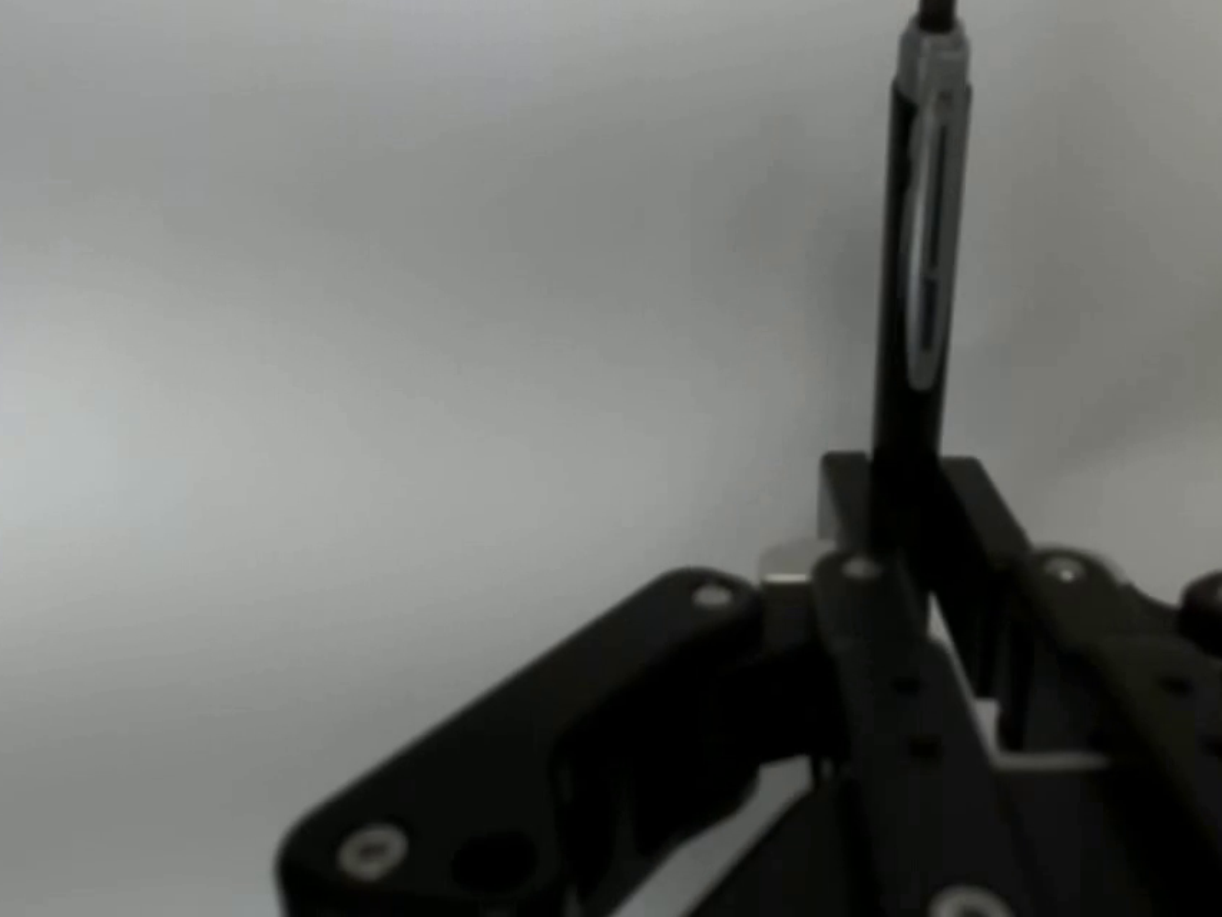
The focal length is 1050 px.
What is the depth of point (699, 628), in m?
0.114
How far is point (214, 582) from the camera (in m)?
0.215
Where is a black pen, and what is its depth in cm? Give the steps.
Location: (926, 152)
Opposite edges: (886, 201), (960, 206)
Apparent span = √((960 − 886)² + (206 − 201)²) = 74 px
Real span ≈ 1.0 cm
Depth = focal length × real span ÷ apparent span = 1050 × 1.0 ÷ 74 = 14.2 cm
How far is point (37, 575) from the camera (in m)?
0.216
